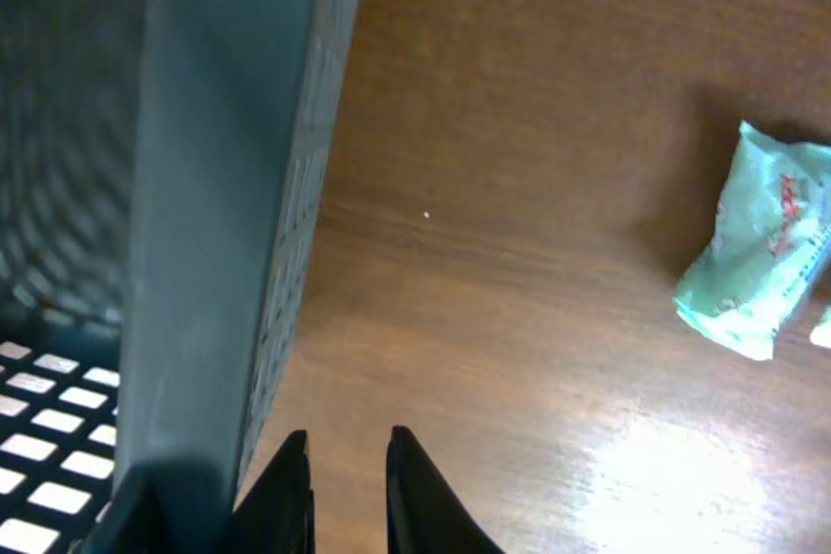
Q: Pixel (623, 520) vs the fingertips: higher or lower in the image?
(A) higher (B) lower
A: B
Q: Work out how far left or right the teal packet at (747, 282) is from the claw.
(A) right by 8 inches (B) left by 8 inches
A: A
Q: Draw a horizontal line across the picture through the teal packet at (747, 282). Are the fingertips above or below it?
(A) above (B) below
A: B
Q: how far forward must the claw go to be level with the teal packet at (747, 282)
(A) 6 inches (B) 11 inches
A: A
